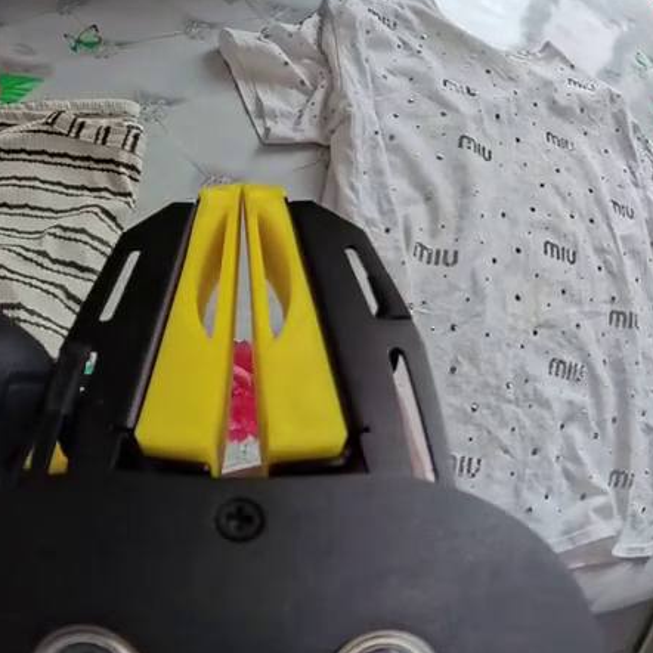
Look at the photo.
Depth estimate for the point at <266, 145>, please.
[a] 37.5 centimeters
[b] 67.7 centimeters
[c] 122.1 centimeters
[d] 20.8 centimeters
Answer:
[a] 37.5 centimeters
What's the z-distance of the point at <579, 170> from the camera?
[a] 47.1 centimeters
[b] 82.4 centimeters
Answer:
[a] 47.1 centimeters
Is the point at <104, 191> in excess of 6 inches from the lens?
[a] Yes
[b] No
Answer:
[a] Yes
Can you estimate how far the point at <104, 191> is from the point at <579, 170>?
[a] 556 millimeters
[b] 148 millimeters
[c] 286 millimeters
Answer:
[a] 556 millimeters
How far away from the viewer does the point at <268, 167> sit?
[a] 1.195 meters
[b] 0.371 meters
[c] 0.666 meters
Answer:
[b] 0.371 meters
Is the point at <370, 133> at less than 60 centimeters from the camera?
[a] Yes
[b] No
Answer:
[a] Yes
